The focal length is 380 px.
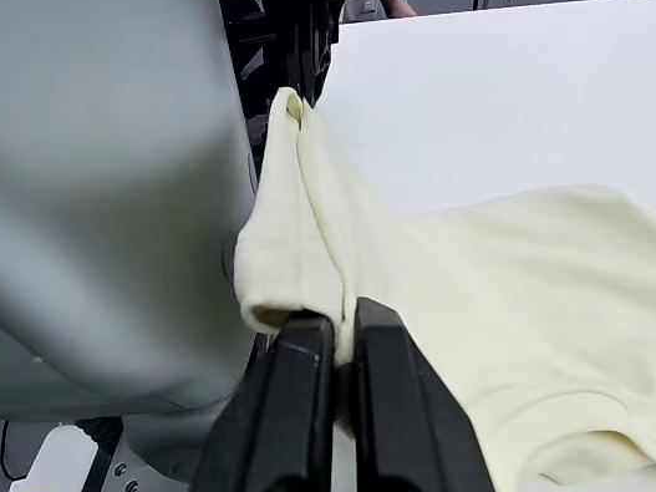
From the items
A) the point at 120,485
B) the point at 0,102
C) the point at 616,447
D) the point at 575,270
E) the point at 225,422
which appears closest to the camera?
the point at 225,422

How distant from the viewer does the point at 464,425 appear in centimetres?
5.8

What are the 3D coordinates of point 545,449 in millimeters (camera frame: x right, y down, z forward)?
(88, 82, 142)

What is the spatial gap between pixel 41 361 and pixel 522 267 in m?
0.233

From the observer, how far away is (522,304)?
207mm

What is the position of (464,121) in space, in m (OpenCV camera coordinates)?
(0.143, -0.129, 0.403)

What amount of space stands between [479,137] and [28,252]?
0.375 metres

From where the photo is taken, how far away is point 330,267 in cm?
9.1

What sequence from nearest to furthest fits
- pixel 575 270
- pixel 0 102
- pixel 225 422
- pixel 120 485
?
pixel 225 422 < pixel 0 102 < pixel 575 270 < pixel 120 485

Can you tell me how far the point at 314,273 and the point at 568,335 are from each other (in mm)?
169

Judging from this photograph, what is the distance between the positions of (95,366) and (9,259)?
0.113 feet

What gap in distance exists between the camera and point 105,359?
10.3 centimetres

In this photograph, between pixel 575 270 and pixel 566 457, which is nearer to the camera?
pixel 566 457

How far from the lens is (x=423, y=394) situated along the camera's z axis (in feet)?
0.203

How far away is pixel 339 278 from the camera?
9.1 cm

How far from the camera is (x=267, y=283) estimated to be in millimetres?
79

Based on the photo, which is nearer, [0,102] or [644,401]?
[0,102]

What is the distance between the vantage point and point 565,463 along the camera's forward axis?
14.0 centimetres

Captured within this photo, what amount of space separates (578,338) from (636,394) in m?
0.035

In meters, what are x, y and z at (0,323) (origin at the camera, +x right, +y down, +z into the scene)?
(-0.076, 0.018, 0.090)

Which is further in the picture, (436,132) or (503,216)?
(436,132)

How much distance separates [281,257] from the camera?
8.5cm
